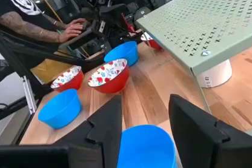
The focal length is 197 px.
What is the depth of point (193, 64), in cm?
19.7
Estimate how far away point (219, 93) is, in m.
0.34
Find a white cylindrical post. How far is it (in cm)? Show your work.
Pixel: (215, 73)
Endpoints: (199, 84), (231, 68)
Size in the image = sqrt((231 - 199)^2 + (84 - 68)^2) = 36 px
Actual size: about 6.5 cm
Distance = focal length * actual size / size in the image = 197 * 6.5 / 36 = 35.6 cm
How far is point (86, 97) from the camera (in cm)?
58.6
